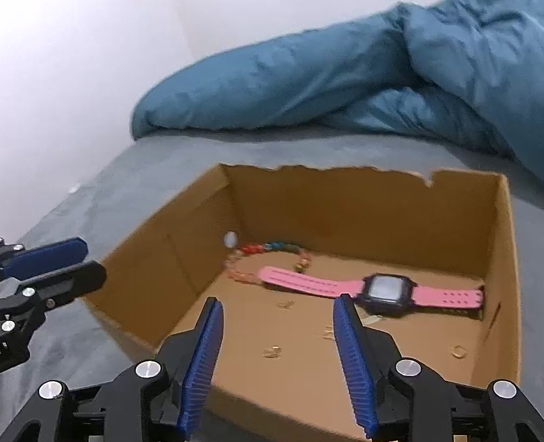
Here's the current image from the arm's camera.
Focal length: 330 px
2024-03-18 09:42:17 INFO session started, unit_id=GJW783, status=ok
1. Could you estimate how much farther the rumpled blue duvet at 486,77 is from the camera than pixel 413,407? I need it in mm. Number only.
252
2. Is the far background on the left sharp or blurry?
Slightly blurry
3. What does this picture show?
A gripper is held over an open cardboard box containing a watch with a pink strap, a beaded item and a few small objects, with blue bedding behind it.
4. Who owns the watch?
The photo can't tell who owns it.
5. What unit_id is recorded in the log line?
GJW783
